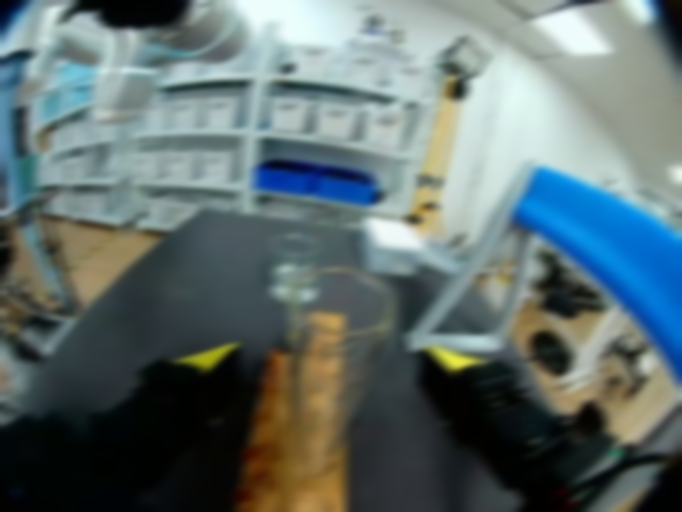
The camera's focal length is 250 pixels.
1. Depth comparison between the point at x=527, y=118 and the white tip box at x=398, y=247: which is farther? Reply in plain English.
Between the white tip box at x=398, y=247 and the point at x=527, y=118, the one that lies farther from the camera is the point at x=527, y=118.
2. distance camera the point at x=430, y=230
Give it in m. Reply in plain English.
The photo places the point at x=430, y=230 at a depth of 2.4 m.
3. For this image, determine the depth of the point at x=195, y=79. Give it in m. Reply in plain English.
The camera is separated from the point at x=195, y=79 by 1.3 m.
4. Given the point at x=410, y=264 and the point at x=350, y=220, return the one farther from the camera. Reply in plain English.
Between the point at x=410, y=264 and the point at x=350, y=220, the greater distance from the camera belongs to the point at x=350, y=220.
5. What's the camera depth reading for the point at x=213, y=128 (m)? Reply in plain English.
From the viewpoint of this photo, the point at x=213, y=128 is 1.5 m away.
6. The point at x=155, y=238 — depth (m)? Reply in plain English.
The camera sees the point at x=155, y=238 at a depth of 1.8 m.
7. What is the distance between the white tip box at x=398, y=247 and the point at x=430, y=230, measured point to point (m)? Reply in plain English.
The actual distance between the white tip box at x=398, y=247 and the point at x=430, y=230 is close to 2.1 m.
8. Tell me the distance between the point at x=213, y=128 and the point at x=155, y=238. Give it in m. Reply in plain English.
Measured in 3D, the distance from the point at x=213, y=128 to the point at x=155, y=238 is 1.1 m.
